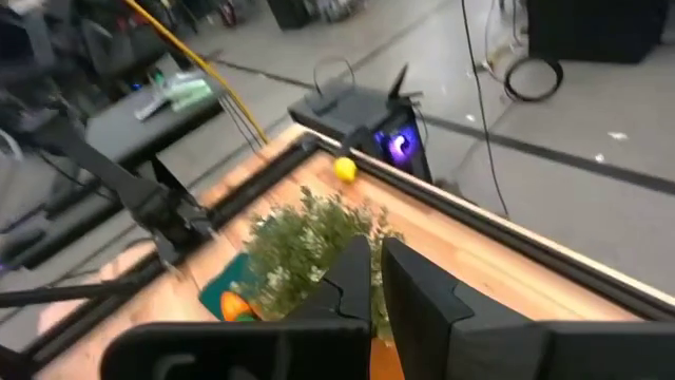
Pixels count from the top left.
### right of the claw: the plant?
no

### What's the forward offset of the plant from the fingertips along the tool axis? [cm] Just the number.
19.5

